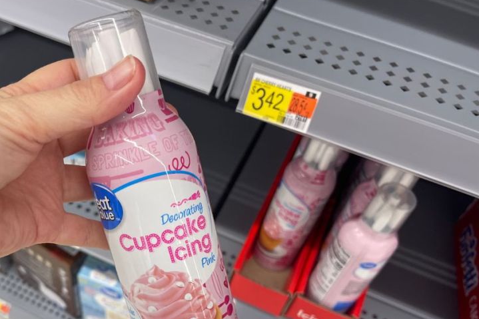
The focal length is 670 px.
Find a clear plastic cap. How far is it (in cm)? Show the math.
Pixel: (113, 45)
Opposite edges: (68, 34), (152, 55)
Size in the image = sqrt((152 - 68)^2 + (55 - 34)^2) = 87 px
Physical size: about 4.0 cm
Depth = focal length * physical size / size in the image = 670 * 4.0 / 87 = 30.8 cm
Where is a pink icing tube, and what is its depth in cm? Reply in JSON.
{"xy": [164, 242], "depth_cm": 30.7}
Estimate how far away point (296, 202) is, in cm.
38.4
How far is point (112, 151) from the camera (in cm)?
30.5
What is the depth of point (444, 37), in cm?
33.9
